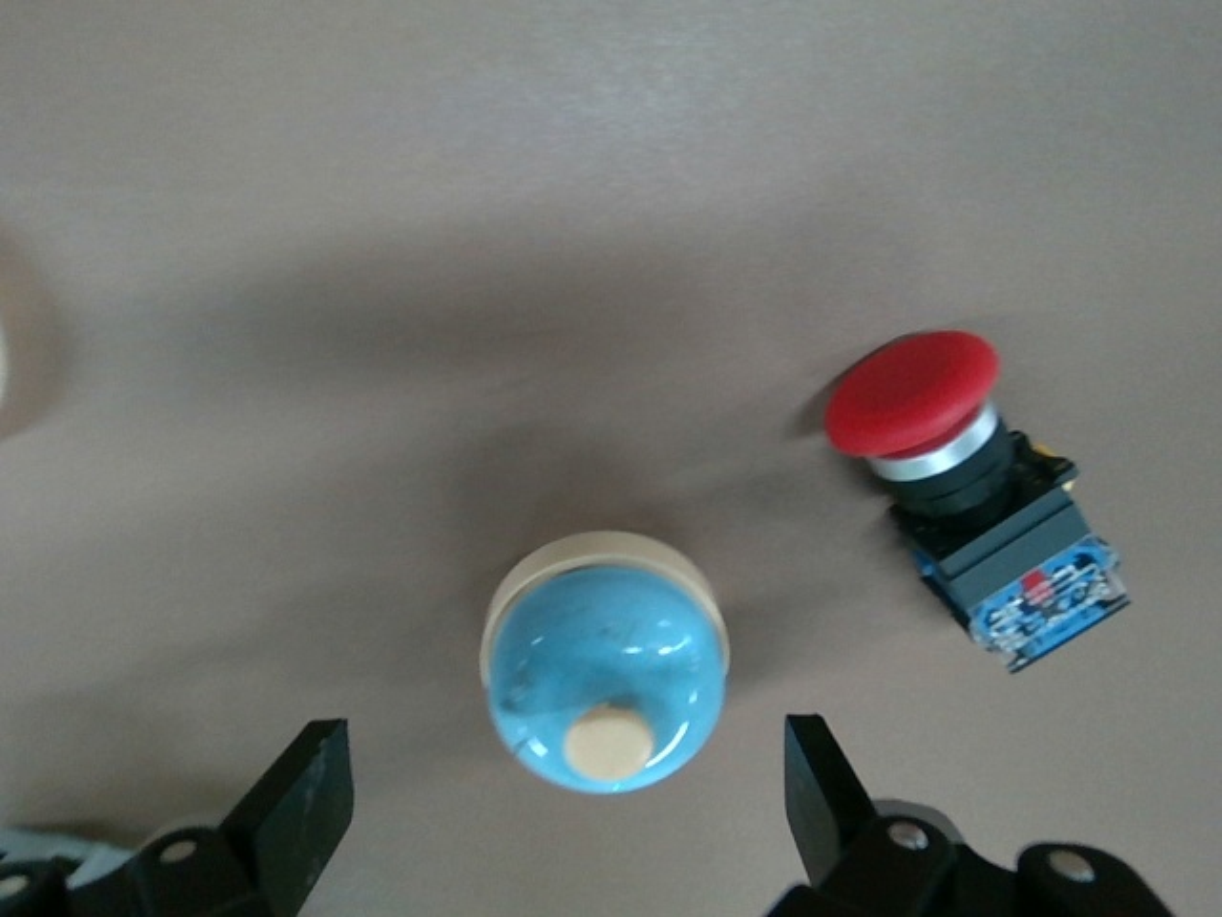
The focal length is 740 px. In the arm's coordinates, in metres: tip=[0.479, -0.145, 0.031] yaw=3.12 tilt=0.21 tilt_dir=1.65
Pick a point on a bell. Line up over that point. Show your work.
Bell: at (604, 658)
Spot straight below the gripper: (566, 730)
Gap right in the image ≈ 0.009 m
Gap up in the image ≈ 0.014 m
Image right, in the arm's axes = (cos(yaw), sin(yaw)) = (cos(3.12), sin(3.12)) = (-1.000, 0.022)
Image up, in the arm's axes = (-sin(yaw), cos(yaw)) = (-0.022, -1.000)
Move = gap right * image right + gap up * image up = 0.009 * (-1.000, 0.022) + 0.014 * (-0.022, -1.000) = (-0.009, -0.014) m
New position = tip + move = (0.479, -0.145) + (-0.009, -0.014) = (0.470, -0.159) m
Distance to move = sqrt((-0.009)^2 + (-0.014)^2) = 0.017 m
Already lined up (within 0.02 m)? 0.017 < 0.02, so yes
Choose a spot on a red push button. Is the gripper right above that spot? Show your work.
Red push button: at (955, 486)
Spot straight below the gripper: (566, 730)
Gap right in the image ≈ 0.083 m
Gap up in the image ≈ 0.054 m
Image right, in the arm's axes = (cos(yaw), sin(yaw)) = (cos(3.12), sin(3.12)) = (-1.000, 0.022)
Image up, in the arm's axes = (-sin(yaw), cos(yaw)) = (-0.022, -1.000)
Move = gap right * image right + gap up * image up = 0.083 * (-1.000, 0.022) + 0.054 * (-0.022, -1.000) = (-0.084, -0.052) m
New position = tip + move = (0.479, -0.145) + (-0.084, -0.052) = (0.395, -0.197) m
Distance to move = sqrt((-0.084)^2 + (-0.052)^2) = 0.099 m
Lined up (within 0.02 m)? 0.099 >= 0.02, so no
